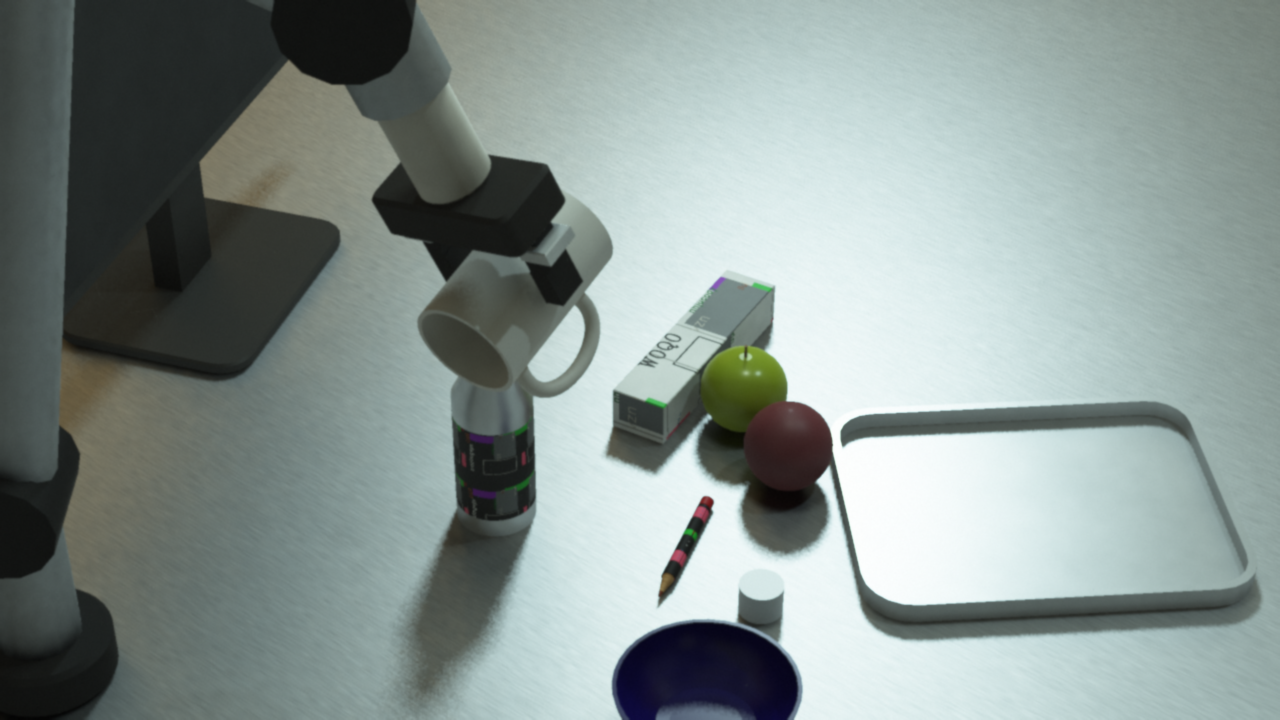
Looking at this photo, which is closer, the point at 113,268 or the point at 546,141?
the point at 113,268

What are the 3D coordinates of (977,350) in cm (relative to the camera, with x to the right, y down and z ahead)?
(27.3, -0.8, 186.3)

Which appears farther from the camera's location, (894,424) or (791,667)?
(894,424)

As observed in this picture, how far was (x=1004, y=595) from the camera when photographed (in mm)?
1609

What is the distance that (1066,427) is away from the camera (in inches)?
70.08

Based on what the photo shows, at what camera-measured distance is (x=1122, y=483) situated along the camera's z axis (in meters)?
1.727

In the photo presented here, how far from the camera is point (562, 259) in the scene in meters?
1.335

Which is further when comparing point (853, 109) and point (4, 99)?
point (853, 109)

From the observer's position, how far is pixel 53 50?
4.135 ft

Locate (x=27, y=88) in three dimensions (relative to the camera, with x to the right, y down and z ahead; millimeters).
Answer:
(-336, -149, 1265)

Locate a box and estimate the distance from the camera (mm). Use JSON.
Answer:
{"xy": [689, 354], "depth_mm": 1797}

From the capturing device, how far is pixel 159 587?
1.635 m

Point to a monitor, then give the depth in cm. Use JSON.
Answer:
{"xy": [149, 173], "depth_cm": 178.5}

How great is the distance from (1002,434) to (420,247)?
532mm

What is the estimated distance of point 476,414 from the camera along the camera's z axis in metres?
1.614

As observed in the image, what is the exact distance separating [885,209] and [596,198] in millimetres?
255

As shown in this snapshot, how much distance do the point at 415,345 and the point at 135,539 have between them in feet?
0.985

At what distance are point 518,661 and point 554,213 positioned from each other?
395mm

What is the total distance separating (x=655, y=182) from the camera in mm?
2060
